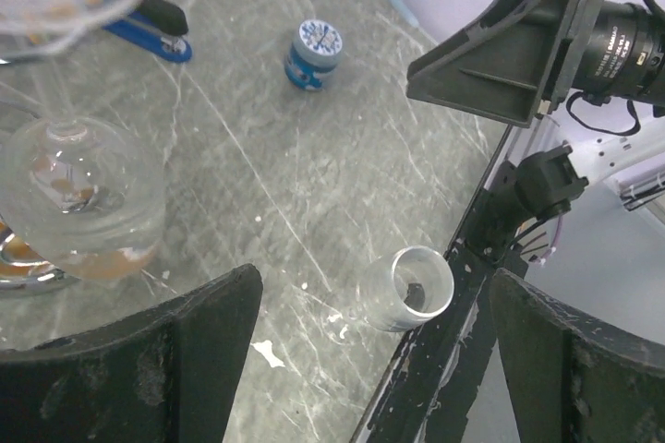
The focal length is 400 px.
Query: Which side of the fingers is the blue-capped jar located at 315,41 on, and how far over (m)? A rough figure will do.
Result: Roughly 0.09 m left for the blue-capped jar located at 315,41.
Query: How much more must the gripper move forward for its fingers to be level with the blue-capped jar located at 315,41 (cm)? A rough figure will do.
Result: 42 cm ahead.
